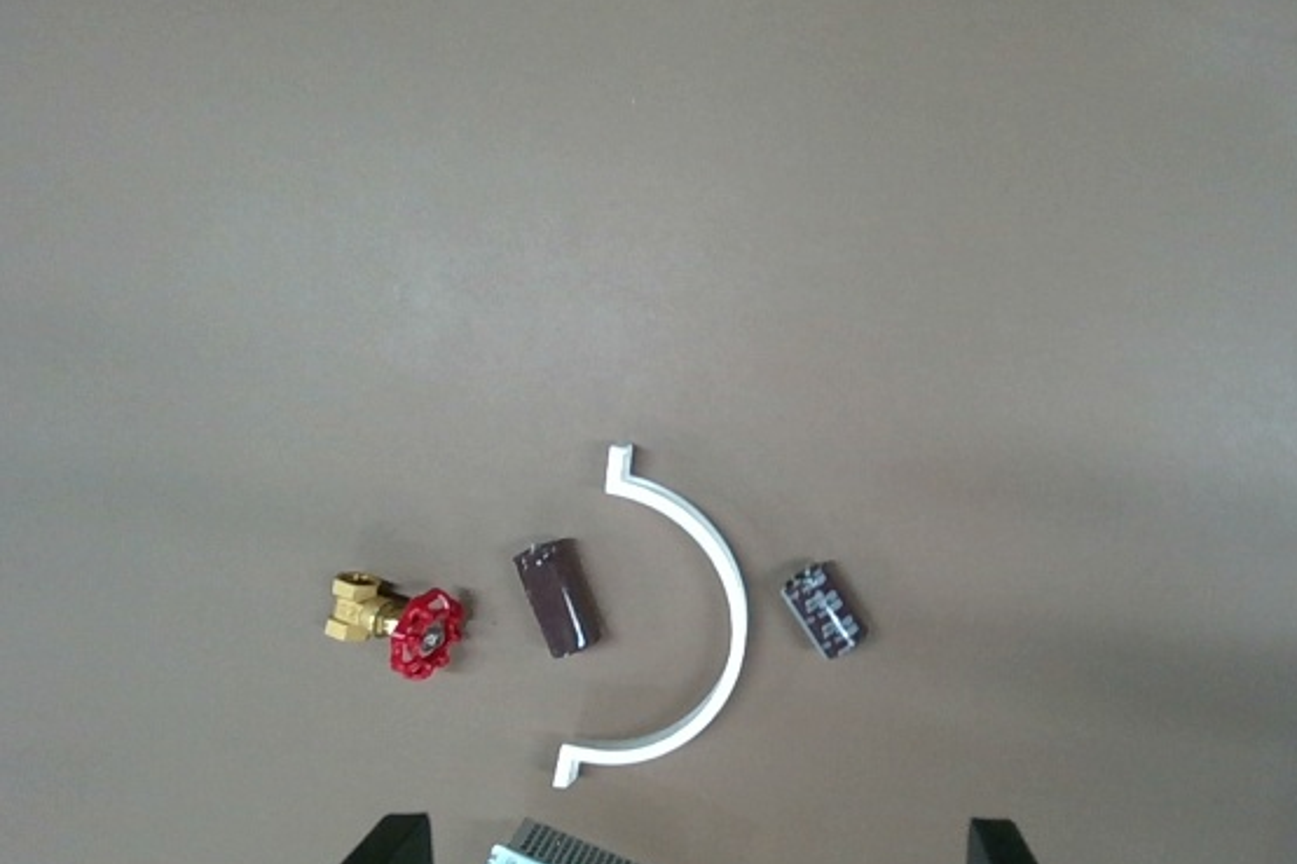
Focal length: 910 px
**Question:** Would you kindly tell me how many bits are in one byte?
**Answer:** Eight bits

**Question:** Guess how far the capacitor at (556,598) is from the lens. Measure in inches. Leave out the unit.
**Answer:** 19.8

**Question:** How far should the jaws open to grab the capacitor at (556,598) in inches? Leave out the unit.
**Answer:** 1.3

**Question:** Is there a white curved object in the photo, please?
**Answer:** Yes, there is a white curved object in the photo.

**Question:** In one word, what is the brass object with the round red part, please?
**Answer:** Valve

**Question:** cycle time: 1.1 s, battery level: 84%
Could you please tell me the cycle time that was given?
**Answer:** 1.1 s

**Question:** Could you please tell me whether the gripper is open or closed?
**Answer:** It is open

